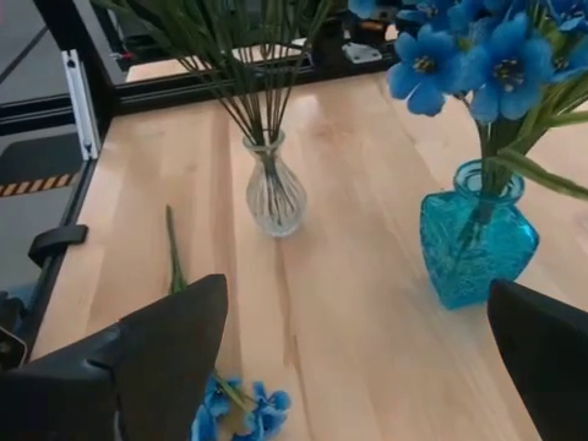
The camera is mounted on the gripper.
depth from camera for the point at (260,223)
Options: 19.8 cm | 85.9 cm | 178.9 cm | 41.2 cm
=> 41.2 cm
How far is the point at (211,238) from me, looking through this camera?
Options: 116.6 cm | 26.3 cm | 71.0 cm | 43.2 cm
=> 43.2 cm
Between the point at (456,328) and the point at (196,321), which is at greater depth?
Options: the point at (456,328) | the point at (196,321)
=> the point at (456,328)
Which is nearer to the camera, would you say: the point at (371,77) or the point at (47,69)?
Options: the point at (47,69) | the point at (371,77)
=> the point at (371,77)
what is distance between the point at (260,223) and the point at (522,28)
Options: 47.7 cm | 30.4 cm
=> 30.4 cm
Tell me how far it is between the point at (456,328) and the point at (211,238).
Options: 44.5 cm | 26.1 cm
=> 26.1 cm
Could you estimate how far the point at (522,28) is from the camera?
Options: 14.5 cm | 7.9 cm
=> 14.5 cm
